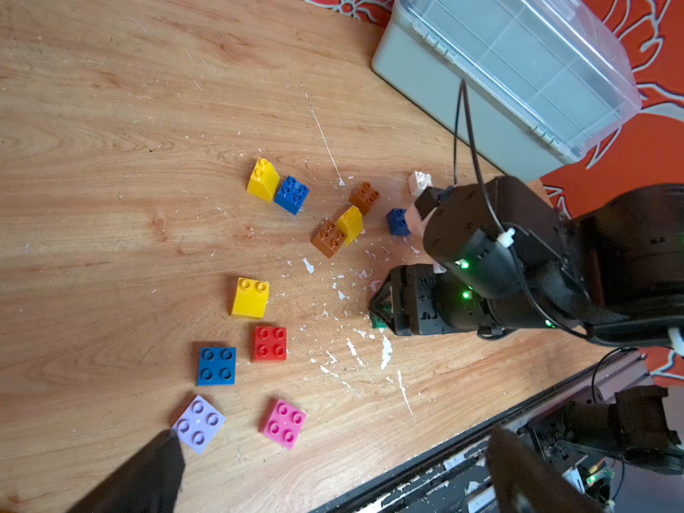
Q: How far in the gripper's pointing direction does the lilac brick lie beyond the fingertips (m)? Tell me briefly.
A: The lilac brick: 0.116 metres.
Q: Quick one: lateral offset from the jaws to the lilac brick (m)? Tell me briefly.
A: For the lilac brick: 0.112 metres to the left.
